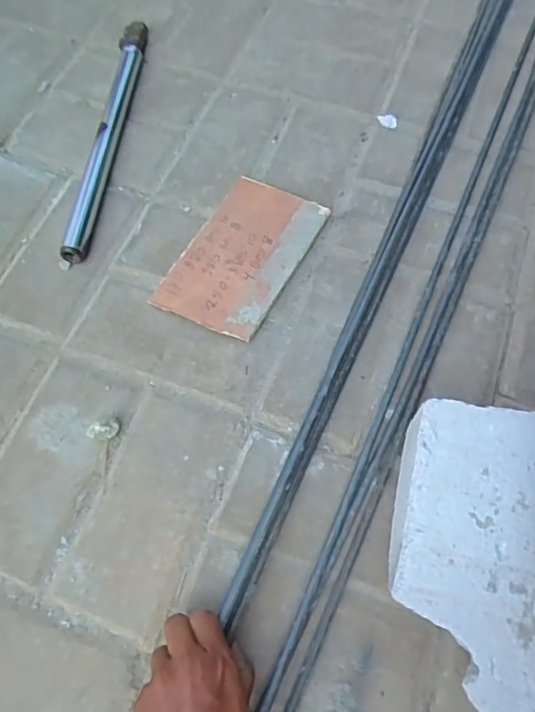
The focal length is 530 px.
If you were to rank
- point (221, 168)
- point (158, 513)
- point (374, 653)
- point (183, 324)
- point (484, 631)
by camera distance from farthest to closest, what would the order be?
point (221, 168) → point (183, 324) → point (158, 513) → point (374, 653) → point (484, 631)

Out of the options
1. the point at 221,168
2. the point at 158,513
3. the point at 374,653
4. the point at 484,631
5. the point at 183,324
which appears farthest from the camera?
the point at 221,168

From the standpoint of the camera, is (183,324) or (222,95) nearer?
(183,324)

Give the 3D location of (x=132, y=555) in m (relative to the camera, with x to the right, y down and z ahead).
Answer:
(-0.119, 0.175, 0.465)

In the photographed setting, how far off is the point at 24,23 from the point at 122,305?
52.1 centimetres

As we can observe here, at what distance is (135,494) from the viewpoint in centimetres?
48.5

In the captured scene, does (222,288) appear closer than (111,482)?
No

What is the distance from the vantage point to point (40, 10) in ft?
2.626

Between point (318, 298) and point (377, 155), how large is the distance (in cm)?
22.8

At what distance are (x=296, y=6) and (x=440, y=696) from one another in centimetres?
91.0

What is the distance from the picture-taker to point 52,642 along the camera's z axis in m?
0.435

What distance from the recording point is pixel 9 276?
604 millimetres

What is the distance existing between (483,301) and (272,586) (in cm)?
35.4

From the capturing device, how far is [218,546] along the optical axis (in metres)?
0.463

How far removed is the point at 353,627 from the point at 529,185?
1.737ft

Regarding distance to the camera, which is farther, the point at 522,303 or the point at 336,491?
the point at 522,303

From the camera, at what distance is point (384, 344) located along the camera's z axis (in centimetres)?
53.9

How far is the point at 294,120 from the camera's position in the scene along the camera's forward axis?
696mm

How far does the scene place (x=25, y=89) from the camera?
0.734 metres

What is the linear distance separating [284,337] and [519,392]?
236 millimetres

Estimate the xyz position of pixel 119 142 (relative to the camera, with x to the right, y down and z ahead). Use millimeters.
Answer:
(-186, -268, 666)

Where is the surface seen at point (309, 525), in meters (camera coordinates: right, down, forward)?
(0.037, 0.150, 0.469)

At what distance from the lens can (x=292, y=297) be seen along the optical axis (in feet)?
1.865
